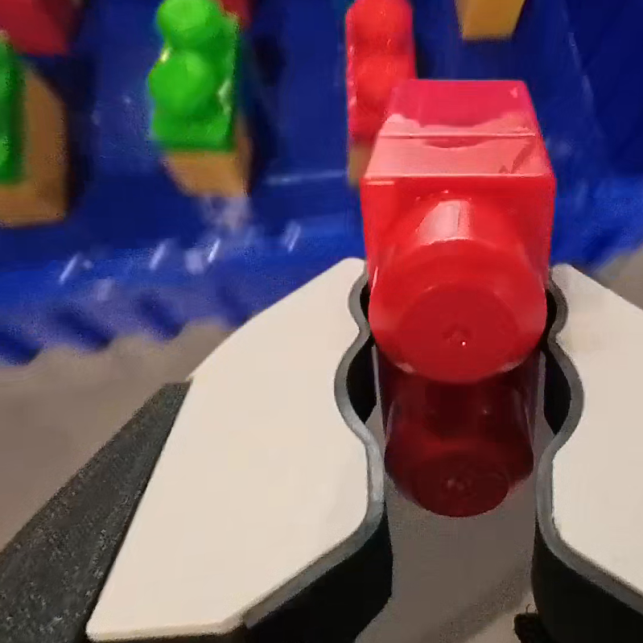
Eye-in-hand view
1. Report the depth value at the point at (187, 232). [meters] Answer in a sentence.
The depth of the point at (187, 232) is 0.350m.
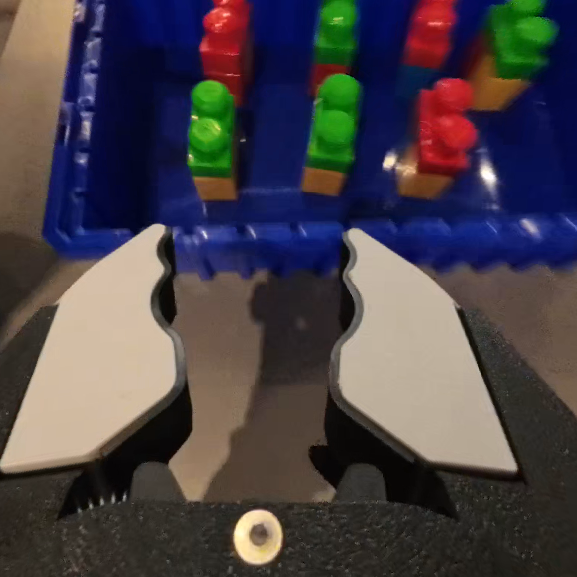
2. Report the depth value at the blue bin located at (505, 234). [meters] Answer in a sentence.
The depth of the blue bin located at (505, 234) is 0.241m.
